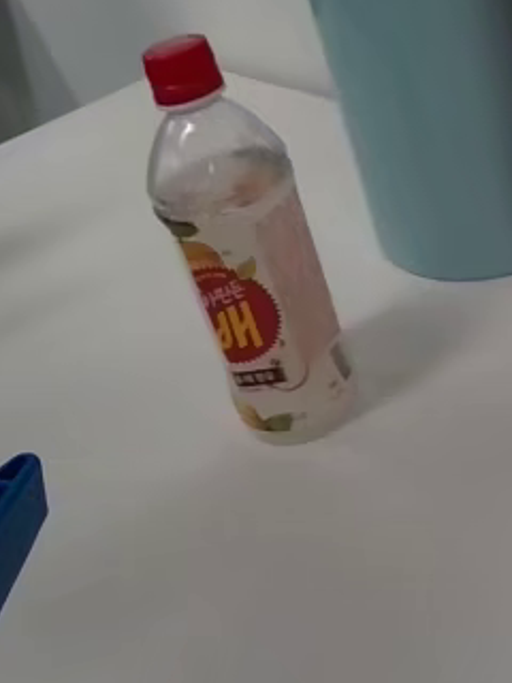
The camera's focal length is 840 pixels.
the depth at the spot at <259, 314>? Give it in centimeters. Just the number.
=> 40.1
How distant is the spot at <472, 22> from the spot at <35, 306>? Give it in centimeters. Just the number.
=> 39.4
Let me know the depth of the spot at <472, 22>. Give it in centimeters. Just the number.
=> 40.7
Looking at this photo, what's the depth of the spot at <35, 306>? Give it in centimeters. Just the number.
=> 65.5
How far does the camera sit from the spot at <82, 357>? Give it in centimeters. Just the number.
=> 57.7
